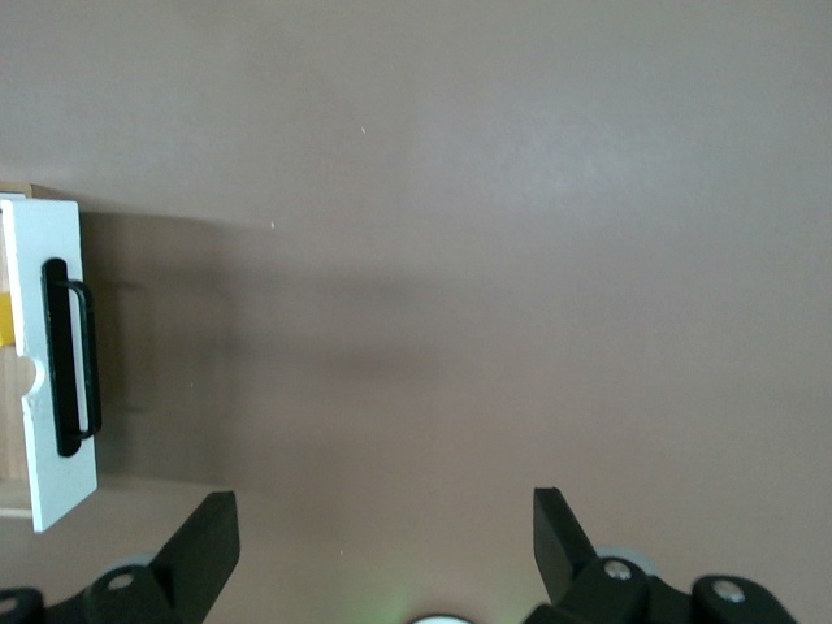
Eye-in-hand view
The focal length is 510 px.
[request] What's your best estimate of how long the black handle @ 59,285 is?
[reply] About 0.189 m.
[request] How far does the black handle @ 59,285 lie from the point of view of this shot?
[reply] About 0.476 m.
